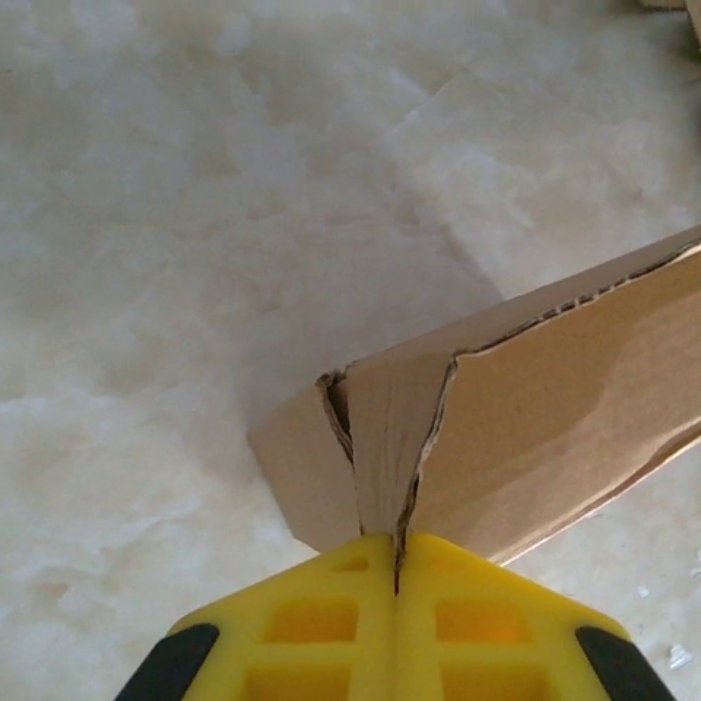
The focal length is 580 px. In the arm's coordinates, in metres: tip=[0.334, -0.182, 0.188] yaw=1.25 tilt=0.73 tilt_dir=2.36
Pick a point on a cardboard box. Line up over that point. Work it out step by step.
Cardboard box: pixel (491, 430)
Spot straight below the gripper: (252, 499)
Offset right in the picture: about 0.027 m
Offset up in the picture: about 0.024 m
Picture right, in the arm's axes = (cos(yaw), sin(yaw)) = (cos(1.25), sin(1.25)) = (0.315, 0.949)
Picture up, in the arm's axes = (-sin(yaw), cos(yaw)) = (-0.949, 0.315)
Move = offset right * picture right + offset up * picture up = 0.027 * (0.315, 0.949) + 0.024 * (-0.949, 0.315) = (-0.014, 0.033) m
Goal = tip + move = (0.334, -0.182) + (-0.014, 0.033) = (0.320, -0.149) m
Distance to move = sqrt((-0.014)^2 + 0.033^2) = 0.036 m
Lined up before moving (within 0.02 m)? 0.036 >= 0.02, so no
